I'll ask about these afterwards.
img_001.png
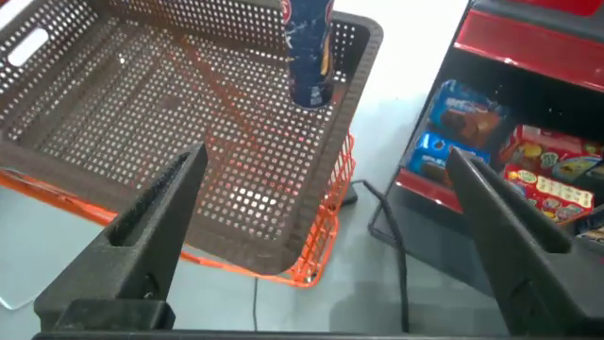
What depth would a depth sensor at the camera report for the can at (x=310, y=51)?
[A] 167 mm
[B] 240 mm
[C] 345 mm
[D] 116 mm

C

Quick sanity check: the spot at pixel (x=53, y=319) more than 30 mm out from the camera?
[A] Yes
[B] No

A

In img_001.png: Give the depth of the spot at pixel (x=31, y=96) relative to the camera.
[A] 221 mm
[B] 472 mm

B

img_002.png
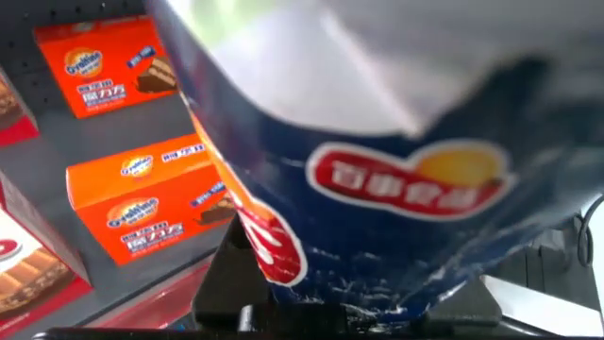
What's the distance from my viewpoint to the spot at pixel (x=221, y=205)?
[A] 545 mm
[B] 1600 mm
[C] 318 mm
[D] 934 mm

C

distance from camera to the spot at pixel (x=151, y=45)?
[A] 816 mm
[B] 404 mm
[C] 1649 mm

B

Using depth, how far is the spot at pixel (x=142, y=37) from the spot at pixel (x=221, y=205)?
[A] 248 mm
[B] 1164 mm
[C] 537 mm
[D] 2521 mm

A

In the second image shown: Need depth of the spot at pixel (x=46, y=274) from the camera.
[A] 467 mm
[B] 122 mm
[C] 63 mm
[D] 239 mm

D

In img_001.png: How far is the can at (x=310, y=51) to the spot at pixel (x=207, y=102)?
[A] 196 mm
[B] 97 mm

A

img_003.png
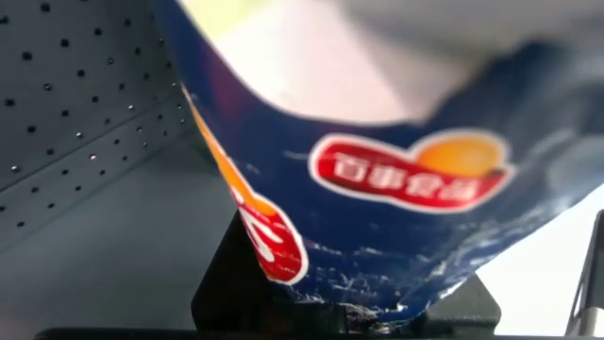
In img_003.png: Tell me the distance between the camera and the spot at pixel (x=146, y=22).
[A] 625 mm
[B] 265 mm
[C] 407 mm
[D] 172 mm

B

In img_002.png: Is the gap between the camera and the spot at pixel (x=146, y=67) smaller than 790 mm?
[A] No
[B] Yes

B

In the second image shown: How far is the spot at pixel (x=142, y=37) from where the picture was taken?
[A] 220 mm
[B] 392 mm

B

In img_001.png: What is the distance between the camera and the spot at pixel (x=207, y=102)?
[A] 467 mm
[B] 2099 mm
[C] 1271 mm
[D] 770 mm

A

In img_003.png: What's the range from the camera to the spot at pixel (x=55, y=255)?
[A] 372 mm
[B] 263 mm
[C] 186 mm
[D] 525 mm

B

